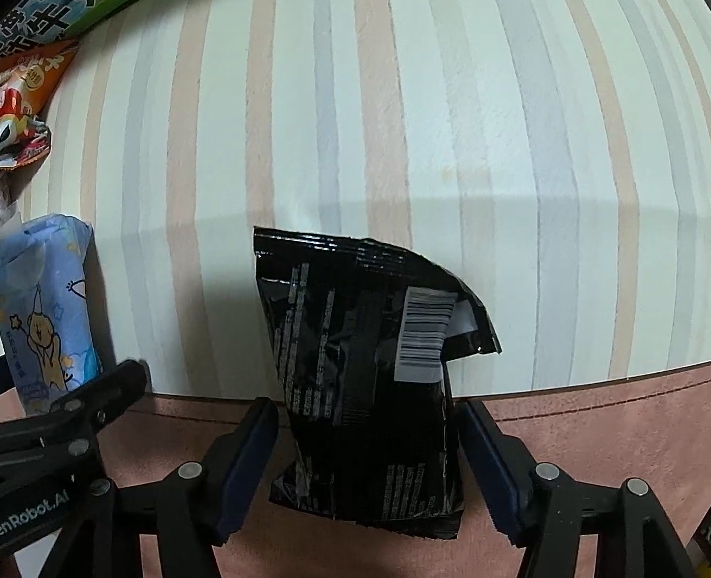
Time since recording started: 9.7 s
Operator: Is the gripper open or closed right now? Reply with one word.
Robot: Open
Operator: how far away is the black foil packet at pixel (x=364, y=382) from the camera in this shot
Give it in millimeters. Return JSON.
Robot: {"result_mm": 98}
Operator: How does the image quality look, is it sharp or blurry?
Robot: Fairly sharp, a little grainy
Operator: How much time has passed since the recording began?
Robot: 9.7 seconds
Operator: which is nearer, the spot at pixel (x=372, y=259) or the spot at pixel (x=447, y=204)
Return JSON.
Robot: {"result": "spot at pixel (x=372, y=259)"}
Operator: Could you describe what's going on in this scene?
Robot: A shiny black packet with a white barcode label lies between the black jaws of a gripper. Beneath it is a pale surface with pastel stripes, bordered by a reddish-brown stitched area. Along the left side are a blue packet with a cartoon character, an orange packet and part of a green one.
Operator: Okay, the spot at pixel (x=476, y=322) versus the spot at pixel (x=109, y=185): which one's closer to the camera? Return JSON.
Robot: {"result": "spot at pixel (x=476, y=322)"}
